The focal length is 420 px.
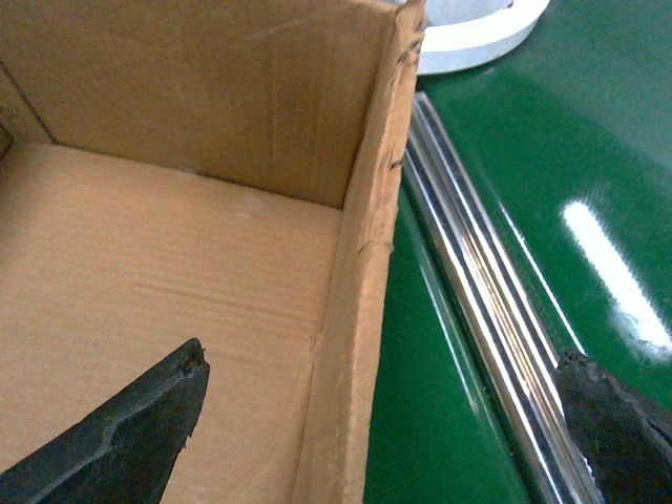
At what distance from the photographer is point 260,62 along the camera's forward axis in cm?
25.6

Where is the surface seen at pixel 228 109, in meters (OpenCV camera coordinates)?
(-0.077, -0.105, 0.293)

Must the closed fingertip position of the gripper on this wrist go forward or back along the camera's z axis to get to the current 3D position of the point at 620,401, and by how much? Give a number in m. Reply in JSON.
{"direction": "back", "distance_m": 0.021}

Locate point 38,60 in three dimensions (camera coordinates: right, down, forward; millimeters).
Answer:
(-202, -136, 285)

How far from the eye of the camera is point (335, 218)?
37.9 centimetres

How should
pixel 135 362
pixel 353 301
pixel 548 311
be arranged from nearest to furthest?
1. pixel 353 301
2. pixel 135 362
3. pixel 548 311

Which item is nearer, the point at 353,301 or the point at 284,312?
the point at 353,301

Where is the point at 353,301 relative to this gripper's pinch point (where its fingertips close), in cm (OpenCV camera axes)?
(-0.4, -0.7, 6.0)

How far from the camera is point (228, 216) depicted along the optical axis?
0.362m

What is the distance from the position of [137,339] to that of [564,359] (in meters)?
0.292

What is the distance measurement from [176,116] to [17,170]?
16.2 centimetres

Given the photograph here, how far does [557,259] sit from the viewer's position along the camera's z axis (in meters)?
0.421

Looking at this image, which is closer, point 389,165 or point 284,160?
point 389,165

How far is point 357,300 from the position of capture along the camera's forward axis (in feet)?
0.502

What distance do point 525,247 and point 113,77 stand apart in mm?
382

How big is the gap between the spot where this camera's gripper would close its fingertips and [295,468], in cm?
21.7

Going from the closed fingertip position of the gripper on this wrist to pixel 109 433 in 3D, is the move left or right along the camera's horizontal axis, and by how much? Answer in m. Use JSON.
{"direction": "left", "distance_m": 0.046}

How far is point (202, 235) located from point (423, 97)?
1.037ft

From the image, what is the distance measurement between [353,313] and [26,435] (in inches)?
9.96

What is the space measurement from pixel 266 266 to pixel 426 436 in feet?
0.609

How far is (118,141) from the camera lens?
34.5 centimetres

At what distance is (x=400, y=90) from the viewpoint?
20.3cm

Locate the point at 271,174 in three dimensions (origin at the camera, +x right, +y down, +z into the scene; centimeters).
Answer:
(-5.6, -7.1, 34.8)

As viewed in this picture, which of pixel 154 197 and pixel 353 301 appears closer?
pixel 353 301

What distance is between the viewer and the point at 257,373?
0.310m

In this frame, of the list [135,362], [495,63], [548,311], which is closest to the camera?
[135,362]

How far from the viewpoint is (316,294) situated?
346 millimetres
